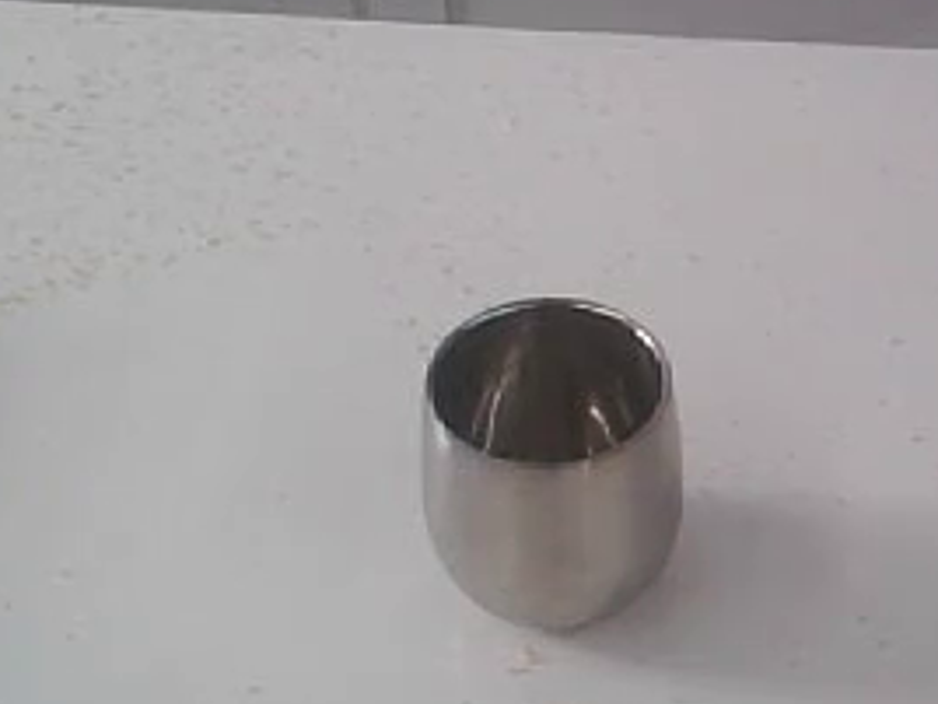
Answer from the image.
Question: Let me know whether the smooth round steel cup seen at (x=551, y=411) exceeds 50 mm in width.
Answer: Yep.

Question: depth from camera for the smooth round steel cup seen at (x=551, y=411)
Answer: From the viewpoint of this photo, the smooth round steel cup seen at (x=551, y=411) is 20.0 in away.

